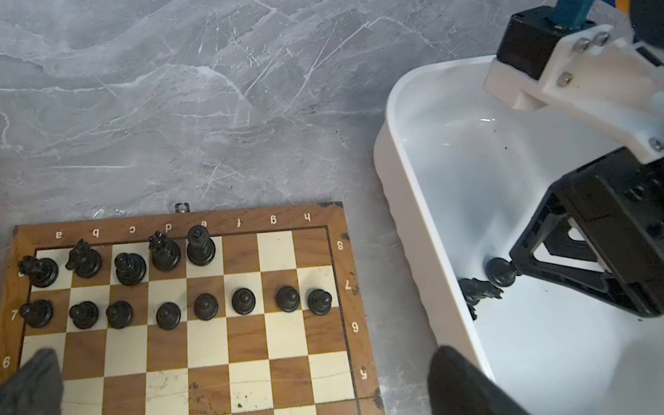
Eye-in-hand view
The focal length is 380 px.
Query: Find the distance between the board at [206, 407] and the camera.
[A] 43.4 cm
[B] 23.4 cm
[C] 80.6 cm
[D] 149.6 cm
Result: B
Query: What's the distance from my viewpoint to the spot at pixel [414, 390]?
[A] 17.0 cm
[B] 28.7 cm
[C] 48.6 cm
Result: B
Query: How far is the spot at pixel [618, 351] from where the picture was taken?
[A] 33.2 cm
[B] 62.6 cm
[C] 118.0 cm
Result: A
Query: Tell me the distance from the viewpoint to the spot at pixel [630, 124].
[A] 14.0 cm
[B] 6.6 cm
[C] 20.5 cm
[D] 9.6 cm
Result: C
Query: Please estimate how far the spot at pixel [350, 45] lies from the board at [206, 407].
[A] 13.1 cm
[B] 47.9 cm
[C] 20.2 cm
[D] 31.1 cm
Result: D
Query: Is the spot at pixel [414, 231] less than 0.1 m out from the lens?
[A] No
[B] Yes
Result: A
